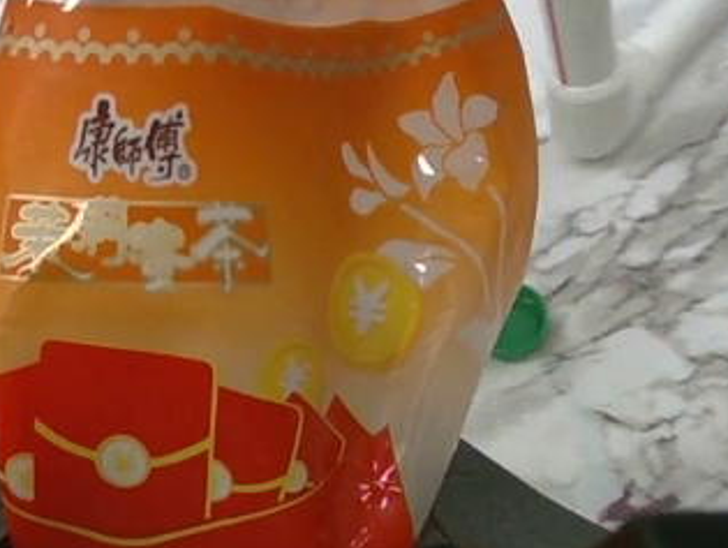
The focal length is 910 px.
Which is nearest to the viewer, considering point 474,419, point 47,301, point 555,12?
point 47,301

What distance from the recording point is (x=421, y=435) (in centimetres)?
8.0

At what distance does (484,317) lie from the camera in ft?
0.28

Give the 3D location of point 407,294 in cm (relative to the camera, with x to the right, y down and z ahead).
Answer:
(0.4, 0.2, 7.9)

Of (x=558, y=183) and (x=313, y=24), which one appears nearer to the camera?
(x=313, y=24)

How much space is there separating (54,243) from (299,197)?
20 mm

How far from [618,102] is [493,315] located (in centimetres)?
30.7

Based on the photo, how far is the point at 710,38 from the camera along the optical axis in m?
0.42

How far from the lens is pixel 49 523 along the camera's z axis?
0.07m

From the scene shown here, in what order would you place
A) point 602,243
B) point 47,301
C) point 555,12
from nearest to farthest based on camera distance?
point 47,301 → point 555,12 → point 602,243

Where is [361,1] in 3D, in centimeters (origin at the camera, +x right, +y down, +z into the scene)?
(0.0, -2.4, 8.1)

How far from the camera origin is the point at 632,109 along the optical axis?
386 mm

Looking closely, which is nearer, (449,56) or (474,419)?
(449,56)

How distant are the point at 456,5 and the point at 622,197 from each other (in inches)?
12.87

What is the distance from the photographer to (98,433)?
7.1cm

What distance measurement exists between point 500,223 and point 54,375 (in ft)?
0.14

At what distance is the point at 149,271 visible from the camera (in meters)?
0.07

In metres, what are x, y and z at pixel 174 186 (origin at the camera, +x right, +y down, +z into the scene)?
(-0.015, -0.007, 0.070)

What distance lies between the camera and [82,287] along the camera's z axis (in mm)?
69

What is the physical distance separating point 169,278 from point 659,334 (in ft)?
1.05

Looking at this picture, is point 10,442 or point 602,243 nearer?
point 10,442

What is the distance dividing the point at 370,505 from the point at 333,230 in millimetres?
23

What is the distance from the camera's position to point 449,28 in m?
0.08
